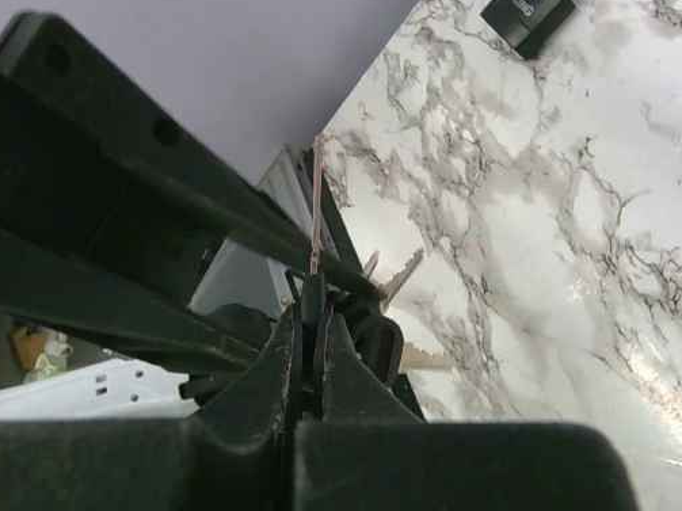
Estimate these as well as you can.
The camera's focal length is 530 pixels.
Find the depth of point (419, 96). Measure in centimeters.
48.8cm
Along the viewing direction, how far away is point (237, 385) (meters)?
0.093m
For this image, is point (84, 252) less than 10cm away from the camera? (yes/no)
no
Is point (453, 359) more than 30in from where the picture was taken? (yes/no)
no
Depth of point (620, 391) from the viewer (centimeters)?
31.1cm
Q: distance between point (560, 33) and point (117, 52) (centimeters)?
39.0cm
